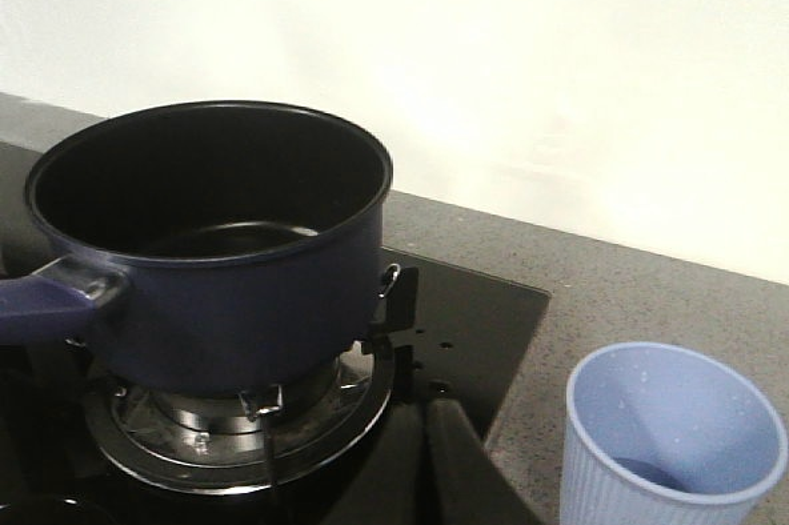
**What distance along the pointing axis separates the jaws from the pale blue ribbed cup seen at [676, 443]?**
156 millimeters

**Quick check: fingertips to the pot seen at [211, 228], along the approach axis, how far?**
292 millimeters

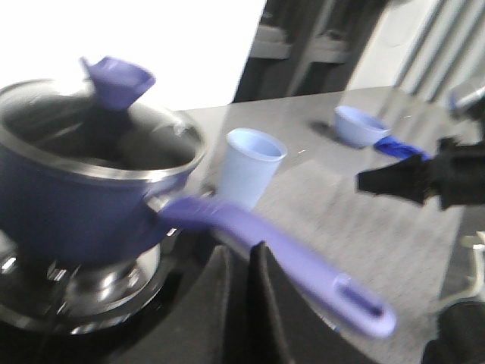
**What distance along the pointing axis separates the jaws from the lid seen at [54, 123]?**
190 millimeters

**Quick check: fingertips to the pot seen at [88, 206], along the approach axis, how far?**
132 millimeters

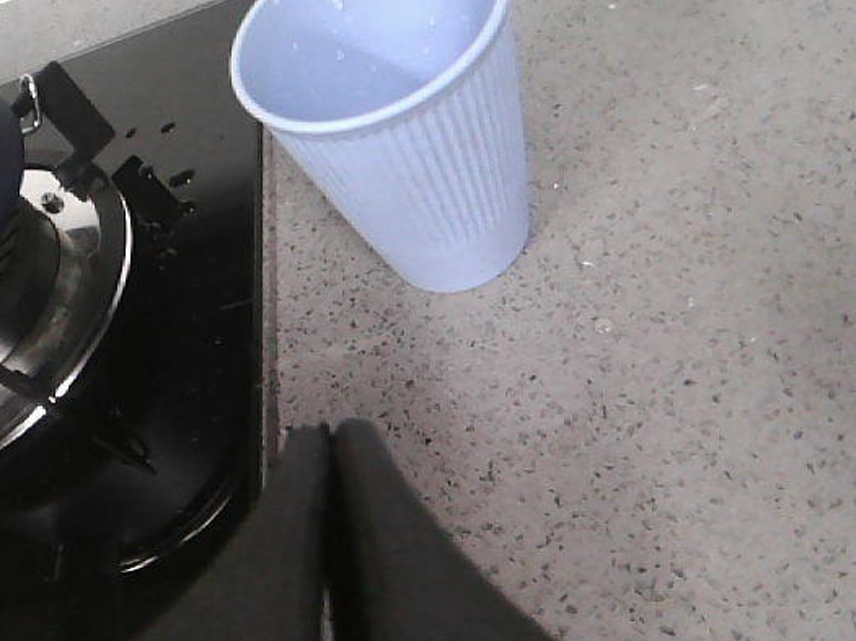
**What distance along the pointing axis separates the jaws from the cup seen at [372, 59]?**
187 millimeters

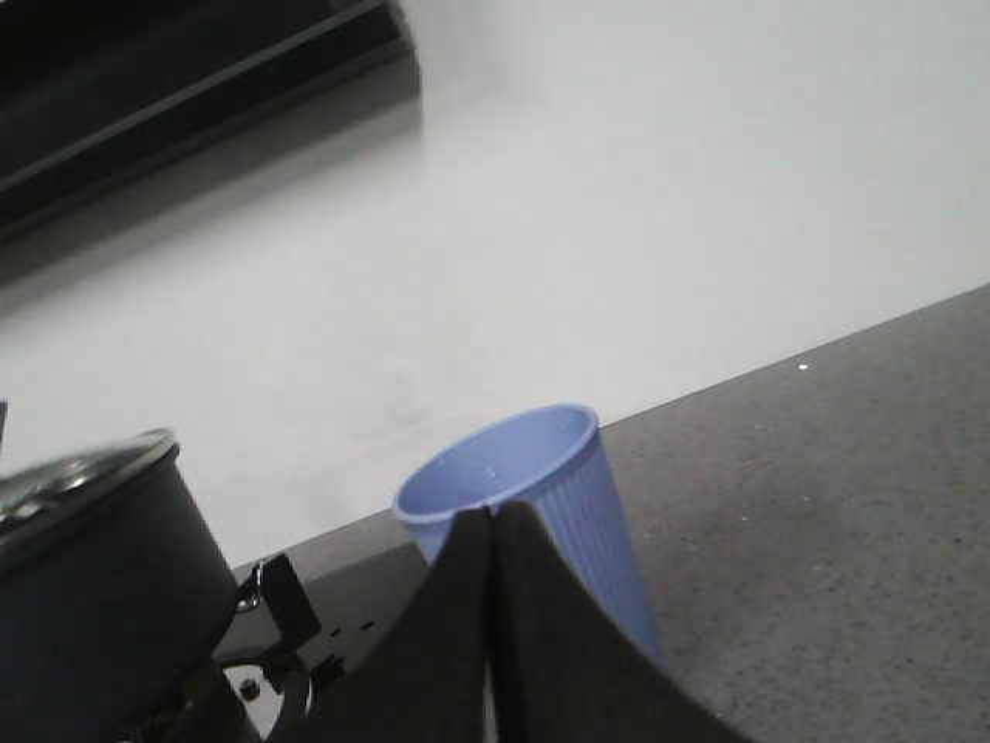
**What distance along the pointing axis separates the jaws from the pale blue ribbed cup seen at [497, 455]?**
187 millimeters

